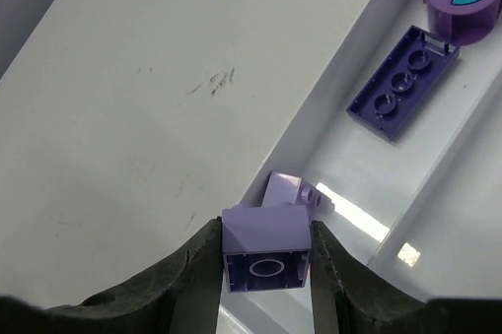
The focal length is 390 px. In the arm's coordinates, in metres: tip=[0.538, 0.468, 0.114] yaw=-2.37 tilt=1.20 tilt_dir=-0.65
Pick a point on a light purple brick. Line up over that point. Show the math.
Light purple brick: pixel (265, 241)
Where the gripper would land: (267, 230)
Error right in the image ≈ 0.003 m
Error up in the image ≈ -0.006 m
Image right, in the arm's axes = (cos(yaw), sin(yaw)) = (cos(-2.37), sin(-2.37)) = (-0.717, -0.697)
Image up, in the arm's axes = (-sin(yaw), cos(yaw)) = (0.697, -0.717)
Move = error right * image right + error up * image up = 0.003 * (-0.717, -0.697) + (-0.006) * (0.697, -0.717) = (-0.006, 0.002) m
New position = tip + move = (0.538, 0.468) + (-0.006, 0.002) = (0.532, 0.470) m
Distance to move = sqrt((-0.006)^2 + 0.002^2) = 0.006 m
Lined up already (within 0.02 m)? 0.006 < 0.02, so yes
